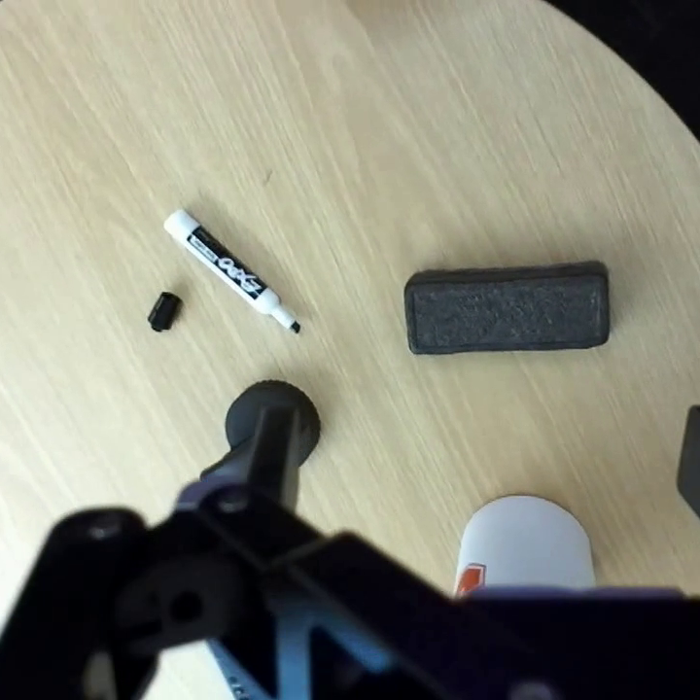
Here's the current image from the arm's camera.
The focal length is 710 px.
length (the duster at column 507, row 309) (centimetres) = 12
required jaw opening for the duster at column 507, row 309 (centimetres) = 5
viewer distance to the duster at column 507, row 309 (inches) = 17
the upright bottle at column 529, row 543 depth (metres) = 0.45
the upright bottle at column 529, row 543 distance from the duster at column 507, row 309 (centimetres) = 15
